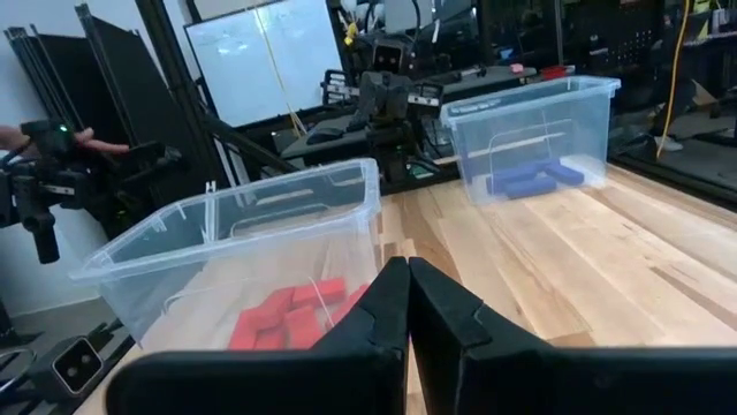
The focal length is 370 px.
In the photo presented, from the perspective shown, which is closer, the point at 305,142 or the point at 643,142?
the point at 643,142

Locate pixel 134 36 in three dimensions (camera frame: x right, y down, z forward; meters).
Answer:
(-1.819, -1.289, 2.788)

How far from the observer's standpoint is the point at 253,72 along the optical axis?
3.16m

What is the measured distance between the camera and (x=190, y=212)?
0.44 m

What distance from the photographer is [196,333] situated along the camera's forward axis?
11.53 inches

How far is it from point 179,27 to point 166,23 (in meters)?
2.95

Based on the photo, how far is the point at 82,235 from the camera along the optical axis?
2571 mm

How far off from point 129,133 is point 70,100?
0.44 metres

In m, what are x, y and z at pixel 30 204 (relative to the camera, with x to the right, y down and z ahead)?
(-0.570, -0.005, 0.612)

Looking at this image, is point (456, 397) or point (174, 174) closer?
point (456, 397)

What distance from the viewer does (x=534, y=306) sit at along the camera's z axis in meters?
0.36

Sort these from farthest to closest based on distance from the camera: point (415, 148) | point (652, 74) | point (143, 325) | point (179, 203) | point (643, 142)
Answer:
point (652, 74), point (415, 148), point (643, 142), point (179, 203), point (143, 325)

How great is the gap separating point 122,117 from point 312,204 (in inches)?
101.19

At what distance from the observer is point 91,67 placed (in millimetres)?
2581

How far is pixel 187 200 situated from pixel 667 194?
61.7 cm

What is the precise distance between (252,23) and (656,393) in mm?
3538

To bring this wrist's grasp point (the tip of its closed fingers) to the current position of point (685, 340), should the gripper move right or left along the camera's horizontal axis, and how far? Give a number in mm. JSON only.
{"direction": "right", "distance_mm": 225}

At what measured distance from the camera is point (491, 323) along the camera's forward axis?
67 mm

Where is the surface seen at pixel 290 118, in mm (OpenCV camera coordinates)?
(-760, -801, 3341)

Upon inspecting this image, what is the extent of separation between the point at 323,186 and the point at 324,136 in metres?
0.75

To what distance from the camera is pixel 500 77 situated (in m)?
1.05

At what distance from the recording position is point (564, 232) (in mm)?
469

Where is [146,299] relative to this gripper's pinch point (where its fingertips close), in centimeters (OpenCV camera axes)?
(-18.0, 4.9, 16.6)

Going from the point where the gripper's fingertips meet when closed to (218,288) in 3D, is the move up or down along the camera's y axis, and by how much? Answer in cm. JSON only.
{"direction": "down", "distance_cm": 4.1}

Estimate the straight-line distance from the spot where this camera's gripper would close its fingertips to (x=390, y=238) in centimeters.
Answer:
46.3

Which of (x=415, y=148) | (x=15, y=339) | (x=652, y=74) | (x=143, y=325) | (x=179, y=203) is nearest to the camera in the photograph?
(x=143, y=325)
